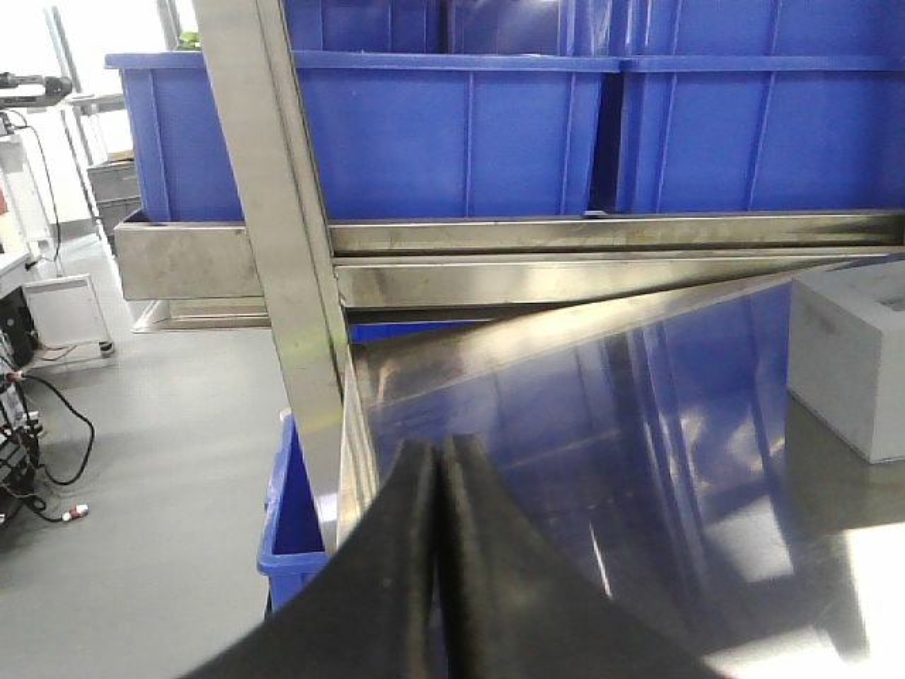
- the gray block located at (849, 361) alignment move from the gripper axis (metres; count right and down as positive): 0.232, 0.099
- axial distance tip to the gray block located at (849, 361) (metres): 0.248
